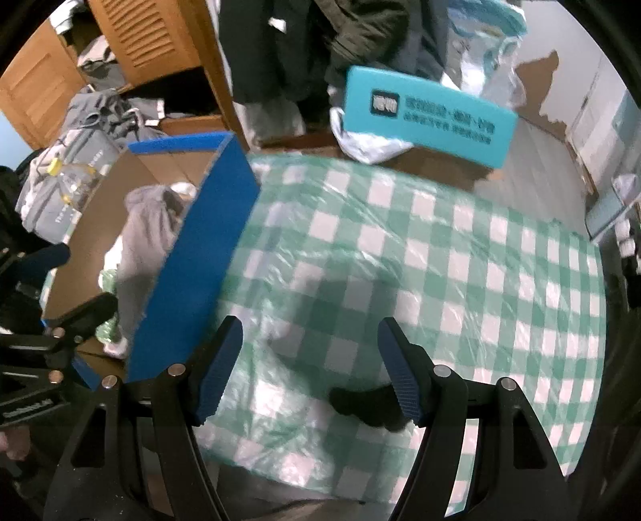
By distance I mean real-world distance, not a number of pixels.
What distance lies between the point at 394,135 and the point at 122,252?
1.570 feet

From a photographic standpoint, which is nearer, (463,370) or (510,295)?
(463,370)

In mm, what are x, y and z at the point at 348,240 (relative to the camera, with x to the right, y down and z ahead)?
(45, -22, 288)

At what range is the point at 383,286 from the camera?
0.879ft

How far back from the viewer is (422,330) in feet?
0.806

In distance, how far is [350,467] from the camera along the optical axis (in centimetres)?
18.0

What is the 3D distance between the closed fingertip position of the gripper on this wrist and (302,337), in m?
0.127

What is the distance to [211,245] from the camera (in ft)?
0.798

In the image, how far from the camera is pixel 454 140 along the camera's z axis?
37.2 cm

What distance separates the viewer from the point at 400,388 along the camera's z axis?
0.079 meters

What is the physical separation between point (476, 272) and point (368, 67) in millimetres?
381

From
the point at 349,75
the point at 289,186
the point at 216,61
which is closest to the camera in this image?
the point at 289,186

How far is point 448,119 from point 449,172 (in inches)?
5.56

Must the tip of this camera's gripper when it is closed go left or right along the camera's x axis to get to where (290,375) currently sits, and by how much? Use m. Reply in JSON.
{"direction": "left", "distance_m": 0.021}

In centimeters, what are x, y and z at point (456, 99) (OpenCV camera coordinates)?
(26.0, -28.3, 31.2)

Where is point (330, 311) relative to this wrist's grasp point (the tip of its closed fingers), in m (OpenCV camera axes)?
(0.020, 0.020, 0.129)

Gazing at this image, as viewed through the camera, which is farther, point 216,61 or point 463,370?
point 216,61

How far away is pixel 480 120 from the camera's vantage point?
1.056 ft

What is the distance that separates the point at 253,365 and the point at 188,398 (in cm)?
18.3

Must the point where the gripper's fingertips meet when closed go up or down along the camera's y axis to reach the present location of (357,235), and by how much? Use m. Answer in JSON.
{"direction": "up", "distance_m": 0.064}

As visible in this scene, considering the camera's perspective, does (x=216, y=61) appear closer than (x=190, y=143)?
No

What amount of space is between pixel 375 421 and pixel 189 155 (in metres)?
0.373

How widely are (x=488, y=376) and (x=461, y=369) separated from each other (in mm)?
43

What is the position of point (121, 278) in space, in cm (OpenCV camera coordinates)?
(-22.1, 2.3, 22.8)

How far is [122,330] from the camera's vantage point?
221 millimetres

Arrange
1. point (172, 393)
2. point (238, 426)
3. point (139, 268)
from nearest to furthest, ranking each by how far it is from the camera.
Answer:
1. point (172, 393)
2. point (238, 426)
3. point (139, 268)

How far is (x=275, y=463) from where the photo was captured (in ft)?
0.598
